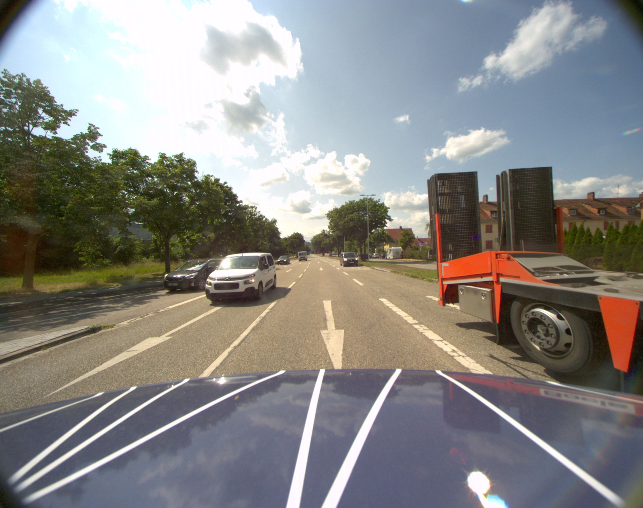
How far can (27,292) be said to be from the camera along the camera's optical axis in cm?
1093

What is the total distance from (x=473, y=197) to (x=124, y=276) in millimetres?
25124

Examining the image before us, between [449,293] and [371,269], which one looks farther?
[371,269]

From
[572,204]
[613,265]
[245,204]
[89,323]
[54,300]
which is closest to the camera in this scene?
[613,265]

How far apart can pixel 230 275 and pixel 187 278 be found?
4657 millimetres

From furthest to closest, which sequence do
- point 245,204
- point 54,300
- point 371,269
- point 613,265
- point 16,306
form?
1. point 245,204
2. point 371,269
3. point 54,300
4. point 16,306
5. point 613,265

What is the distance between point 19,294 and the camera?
34.7ft

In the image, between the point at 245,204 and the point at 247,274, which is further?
the point at 245,204

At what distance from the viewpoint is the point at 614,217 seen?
124 feet

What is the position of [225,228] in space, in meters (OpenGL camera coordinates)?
(-12.86, 3.73, -29.81)

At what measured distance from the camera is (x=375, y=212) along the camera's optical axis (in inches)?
1362

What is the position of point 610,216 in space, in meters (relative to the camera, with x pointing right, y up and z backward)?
(48.28, 6.77, -37.91)

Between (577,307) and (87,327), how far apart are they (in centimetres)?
961

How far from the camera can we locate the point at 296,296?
30.4ft

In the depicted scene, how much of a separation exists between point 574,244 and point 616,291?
2689 centimetres

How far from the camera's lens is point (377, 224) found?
113 ft

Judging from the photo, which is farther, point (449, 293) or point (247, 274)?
point (247, 274)

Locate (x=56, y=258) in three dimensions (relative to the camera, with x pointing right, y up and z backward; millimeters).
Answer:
(-28194, -228, -23906)

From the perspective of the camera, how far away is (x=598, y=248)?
60.2ft

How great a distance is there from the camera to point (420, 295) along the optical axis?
847 cm

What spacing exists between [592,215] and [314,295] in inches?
2167

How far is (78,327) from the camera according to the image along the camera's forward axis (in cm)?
598

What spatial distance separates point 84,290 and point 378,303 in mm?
15316
